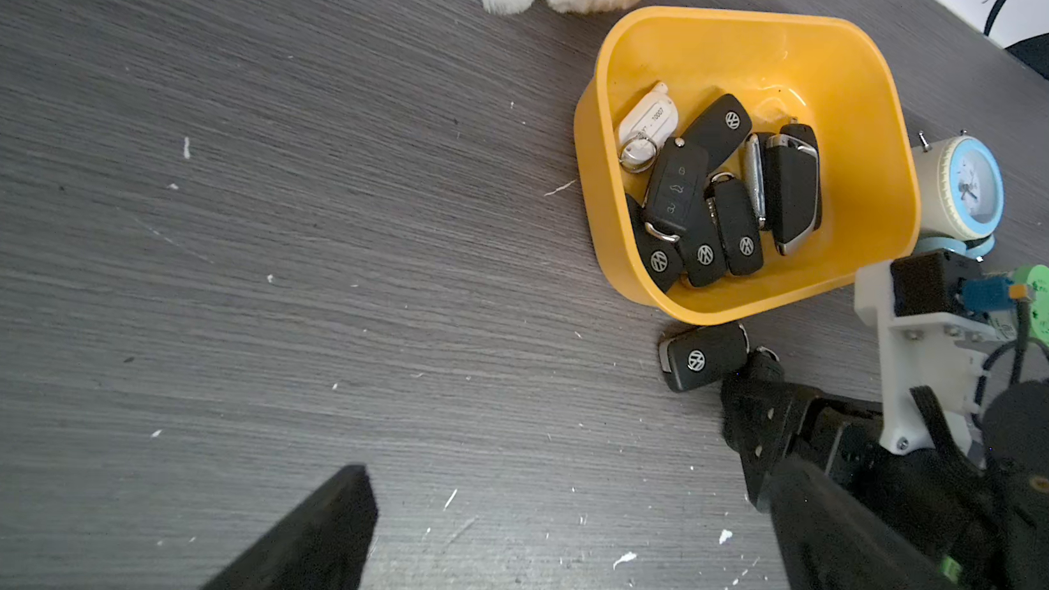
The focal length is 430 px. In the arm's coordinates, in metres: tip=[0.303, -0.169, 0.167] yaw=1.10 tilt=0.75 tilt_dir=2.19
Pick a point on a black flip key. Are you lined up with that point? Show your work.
Black flip key: at (721, 127)
Where the gripper would land if lowered straight down: (456, 399)
Error right in the picture ≈ 0.171 m
Error up in the picture ≈ 0.168 m
Picture right, in the arm's axes = (cos(yaw), sin(yaw)) = (cos(1.10), sin(1.10)) = (0.454, 0.891)
Picture up, in the arm's axes = (-sin(yaw), cos(yaw)) = (-0.891, 0.454)
Move = error right × picture right + error up × picture up = 0.171 × (0.454, 0.891) + 0.168 × (-0.891, 0.454) = (-0.072, 0.229) m
Goal = tip + move = (0.303, -0.169) + (-0.072, 0.229) = (0.231, 0.060) m
Distance to move = √((-0.072)² + 0.229²) = 0.240 m
Lined up (within 0.02 m)? 0.240 ≥ 0.02, so no
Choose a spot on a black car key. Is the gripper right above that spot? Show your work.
Black car key: at (704, 353)
Where the gripper would land if lowered straight down: (456, 399)
Error right in the picture ≈ 0.153 m
Error up in the picture ≈ 0.022 m
Picture right, in the arm's axes = (cos(yaw), sin(yaw)) = (cos(1.10), sin(1.10)) = (0.454, 0.891)
Picture up, in the arm's axes = (-sin(yaw), cos(yaw)) = (-0.891, 0.454)
Move = error right × picture right + error up × picture up = 0.153 × (0.454, 0.891) + 0.022 × (-0.891, 0.454) = (0.050, 0.146) m
Goal = tip + move = (0.303, -0.169) + (0.050, 0.146) = (0.353, -0.023) m
Distance to move = √(0.050² + 0.146²) = 0.154 m
Lined up (within 0.02 m)? 0.154 ≥ 0.02, so no
